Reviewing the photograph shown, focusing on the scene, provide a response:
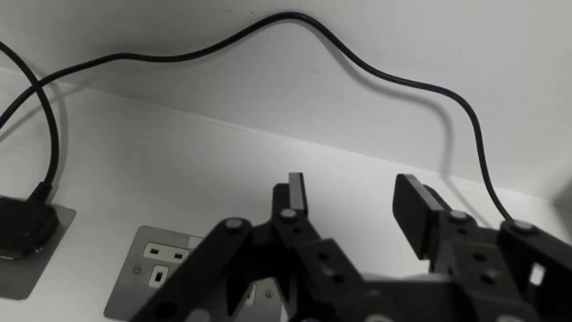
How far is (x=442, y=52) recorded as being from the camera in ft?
1.174

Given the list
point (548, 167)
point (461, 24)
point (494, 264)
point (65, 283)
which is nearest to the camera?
point (494, 264)

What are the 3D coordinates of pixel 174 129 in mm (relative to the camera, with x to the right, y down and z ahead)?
(-135, -39, 427)

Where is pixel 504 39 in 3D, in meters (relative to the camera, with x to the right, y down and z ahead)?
(0.213, -0.119, 0.344)

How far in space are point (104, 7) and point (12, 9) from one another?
0.101 m

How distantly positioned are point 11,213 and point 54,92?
0.600 ft

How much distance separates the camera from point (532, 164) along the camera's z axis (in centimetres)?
46.6

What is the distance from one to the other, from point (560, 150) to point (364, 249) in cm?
28.6

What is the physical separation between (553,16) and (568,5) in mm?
13

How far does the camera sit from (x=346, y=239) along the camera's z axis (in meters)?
0.389

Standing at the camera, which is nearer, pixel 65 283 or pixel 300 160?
pixel 65 283

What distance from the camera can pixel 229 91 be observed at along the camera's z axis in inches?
16.40

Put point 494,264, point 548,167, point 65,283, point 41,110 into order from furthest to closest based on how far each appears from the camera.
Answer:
point 548,167, point 41,110, point 65,283, point 494,264

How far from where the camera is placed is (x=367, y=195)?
436mm

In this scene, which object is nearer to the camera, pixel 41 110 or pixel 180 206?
pixel 180 206

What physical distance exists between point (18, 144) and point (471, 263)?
0.426 metres

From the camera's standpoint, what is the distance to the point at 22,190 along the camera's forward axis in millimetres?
334

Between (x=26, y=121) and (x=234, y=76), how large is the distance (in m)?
0.233

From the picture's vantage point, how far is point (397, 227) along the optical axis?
417mm

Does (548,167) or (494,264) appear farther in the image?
(548,167)

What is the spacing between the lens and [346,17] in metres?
0.339

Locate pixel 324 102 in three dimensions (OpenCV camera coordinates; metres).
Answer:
(0.045, -0.070, 0.417)

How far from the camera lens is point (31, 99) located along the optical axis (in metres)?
0.403
